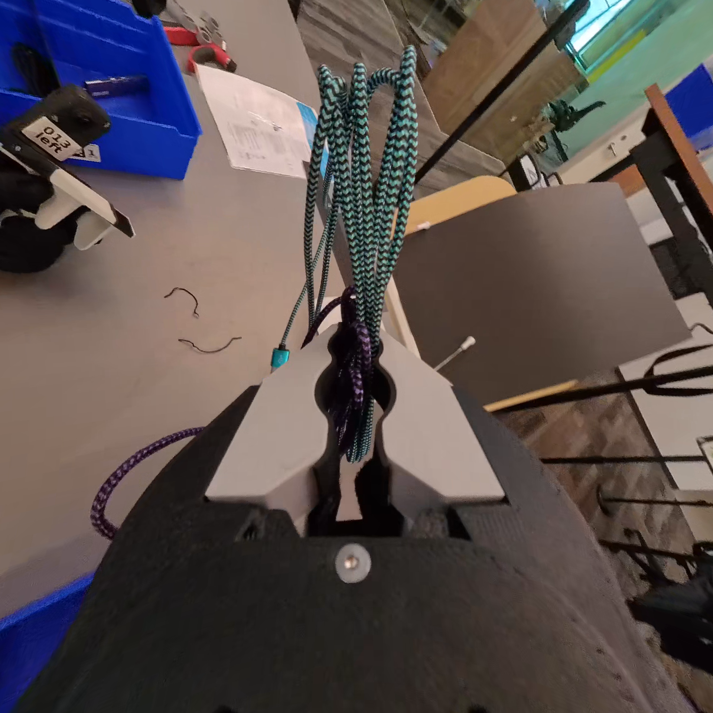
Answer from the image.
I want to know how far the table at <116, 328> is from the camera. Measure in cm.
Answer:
about 38.8 cm
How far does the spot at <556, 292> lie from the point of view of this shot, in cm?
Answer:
about 43.3 cm
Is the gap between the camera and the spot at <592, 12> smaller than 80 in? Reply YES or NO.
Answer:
NO
